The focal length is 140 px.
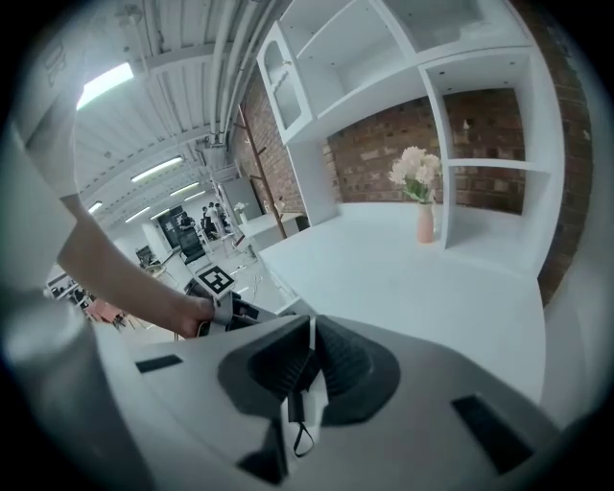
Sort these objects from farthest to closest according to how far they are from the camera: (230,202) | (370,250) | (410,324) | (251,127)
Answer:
(230,202) > (251,127) > (370,250) > (410,324)

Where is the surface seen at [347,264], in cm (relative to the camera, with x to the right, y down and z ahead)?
(11.5, 6.2, 44.9)

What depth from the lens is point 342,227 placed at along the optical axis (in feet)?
2.428

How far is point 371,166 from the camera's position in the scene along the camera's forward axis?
69.7 cm

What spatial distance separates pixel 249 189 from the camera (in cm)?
250.0

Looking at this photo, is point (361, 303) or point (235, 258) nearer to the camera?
point (361, 303)

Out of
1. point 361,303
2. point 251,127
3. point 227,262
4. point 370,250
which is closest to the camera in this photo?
point 361,303

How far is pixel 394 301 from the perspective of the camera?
0.276 meters

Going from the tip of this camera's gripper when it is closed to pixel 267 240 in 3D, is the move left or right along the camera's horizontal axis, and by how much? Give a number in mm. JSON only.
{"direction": "left", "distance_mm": 413}

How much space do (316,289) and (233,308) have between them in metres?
0.221

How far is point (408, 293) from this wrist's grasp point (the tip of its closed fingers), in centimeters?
28.7

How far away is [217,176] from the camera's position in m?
2.840

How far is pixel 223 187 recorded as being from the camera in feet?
7.262

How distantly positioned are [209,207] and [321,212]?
475.7 cm

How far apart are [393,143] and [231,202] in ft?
8.445

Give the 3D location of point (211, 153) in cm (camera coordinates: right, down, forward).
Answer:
(-250.4, -227.9, 284.6)

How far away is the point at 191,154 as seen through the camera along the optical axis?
264.1 centimetres

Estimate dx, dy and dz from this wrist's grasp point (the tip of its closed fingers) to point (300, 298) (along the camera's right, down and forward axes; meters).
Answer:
(-0.023, 0.098, 0.281)

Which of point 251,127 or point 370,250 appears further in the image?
point 251,127

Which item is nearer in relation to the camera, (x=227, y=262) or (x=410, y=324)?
(x=410, y=324)

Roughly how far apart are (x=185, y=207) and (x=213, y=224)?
1.149 meters

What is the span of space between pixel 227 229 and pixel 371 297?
5337 millimetres

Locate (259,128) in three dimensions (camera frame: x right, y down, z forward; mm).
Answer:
(-641, -1429, 1446)

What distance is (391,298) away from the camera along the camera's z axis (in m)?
0.285

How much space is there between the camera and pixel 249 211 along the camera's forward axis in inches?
100.96

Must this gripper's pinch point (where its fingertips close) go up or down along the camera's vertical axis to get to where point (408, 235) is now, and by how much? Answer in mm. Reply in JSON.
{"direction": "up", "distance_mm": 88}

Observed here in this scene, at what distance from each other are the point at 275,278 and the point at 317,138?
2.682ft
